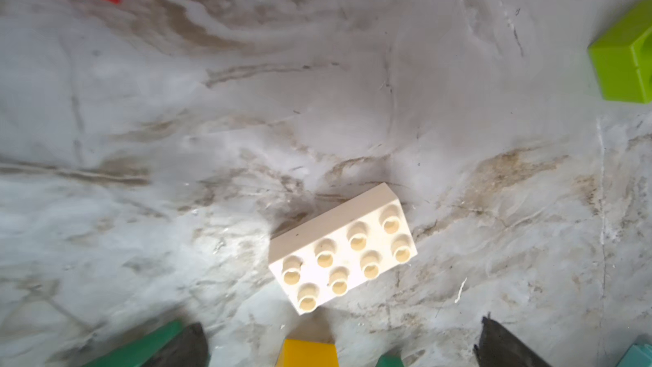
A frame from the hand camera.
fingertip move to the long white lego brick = 0.002 m left / 0.004 m up / 0.035 m forward.
